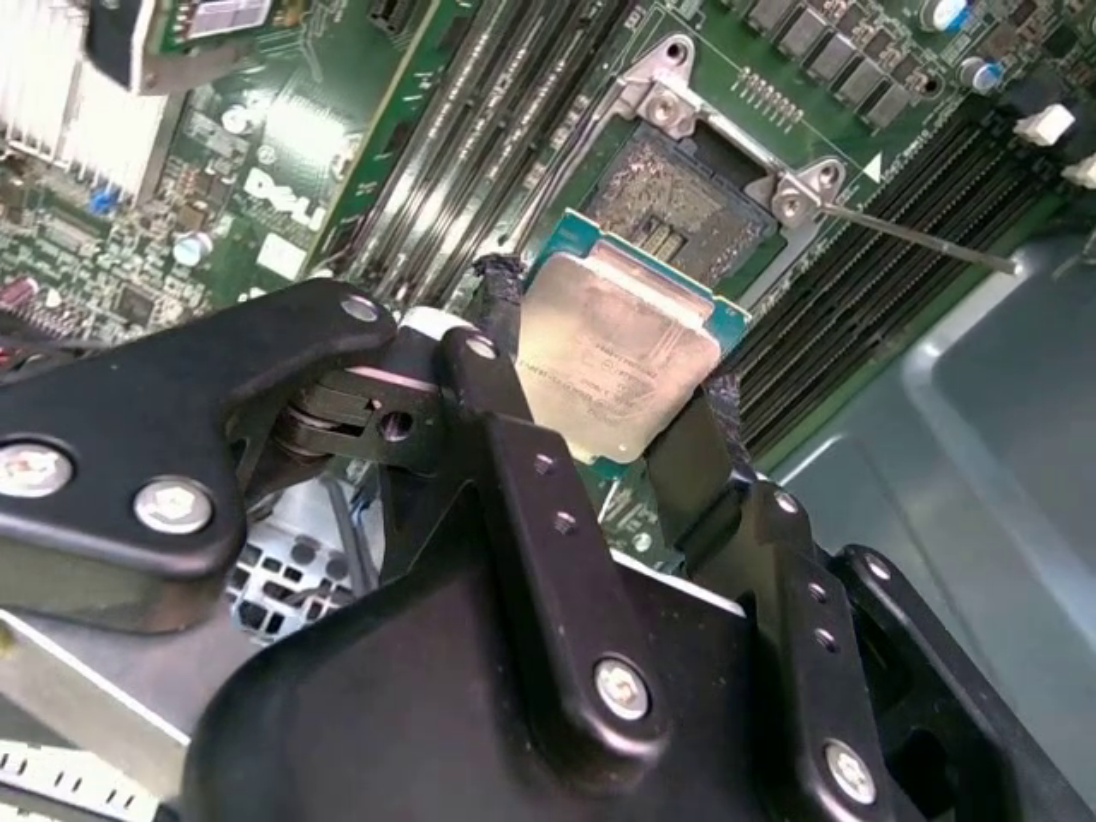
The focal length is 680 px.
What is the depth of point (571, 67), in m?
0.180
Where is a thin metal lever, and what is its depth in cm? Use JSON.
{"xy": [927, 240], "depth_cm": 15.3}
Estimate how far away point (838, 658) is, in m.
0.083
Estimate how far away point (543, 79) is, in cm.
18.2
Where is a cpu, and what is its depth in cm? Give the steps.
Position in the image: (615, 358)
Endpoints: (520, 300), (687, 398)
Size in pixels = √((687 − 520)² + (398 − 300)²) = 194 px
True size ≈ 4.3 cm
Depth = focal length × true size / size in pixels = 680 × 4.3 / 194 = 15.1 cm
